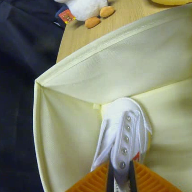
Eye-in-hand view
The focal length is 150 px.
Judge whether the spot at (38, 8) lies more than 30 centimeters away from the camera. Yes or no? yes
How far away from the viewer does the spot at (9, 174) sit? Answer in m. 0.507 meters
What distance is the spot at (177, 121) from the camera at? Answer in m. 0.205 meters
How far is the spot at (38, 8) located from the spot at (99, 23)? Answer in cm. 48.7 centimeters
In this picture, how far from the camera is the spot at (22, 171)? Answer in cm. 56.2 centimeters
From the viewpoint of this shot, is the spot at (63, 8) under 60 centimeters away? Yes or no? yes
